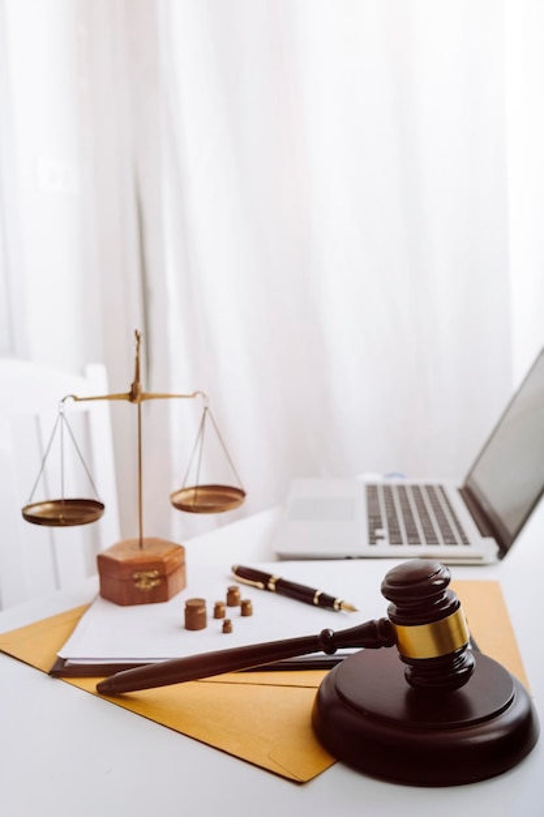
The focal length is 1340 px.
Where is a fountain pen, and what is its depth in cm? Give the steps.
Location: (290, 589)
Endpoints: (232, 570), (356, 610)
Size in the image = √((356 - 232)² + (610 - 570)²) = 130 px
True size ≈ 10.0 cm
Distance = focal length × true size / size in the image = 1340 × 10.0 / 130 = 103.1 cm
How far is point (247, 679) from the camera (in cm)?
89.5
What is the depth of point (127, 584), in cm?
101.4
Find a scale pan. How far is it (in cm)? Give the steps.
Location: (63, 512)
Endpoints: (22, 514), (103, 510)
Size in the image = √((103 - 22)² + (514 - 510)²) = 81 px
True size ≈ 6.2 cm
Distance = focal length × true size / size in the image = 1340 × 6.2 / 81 = 102.6 cm
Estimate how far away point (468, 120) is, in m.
1.573
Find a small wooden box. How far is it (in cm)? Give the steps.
Location: (141, 570)
Endpoints: (99, 577), (184, 565)
Size in the image = √((184 - 99)² + (577 - 565)²) = 86 px
True size ≈ 6.5 cm
Distance = focal length × true size / size in the image = 1340 × 6.5 / 86 = 101.3 cm
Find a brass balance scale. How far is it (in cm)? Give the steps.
Location: (140, 554)
Endpoints: (135, 603), (140, 334)
Size in the image = √((140 - 135)² + (603 - 334)²) = 269 px
True size ≈ 20.5 cm
Distance = focal length × true size / size in the image = 1340 × 20.5 / 269 = 102.1 cm
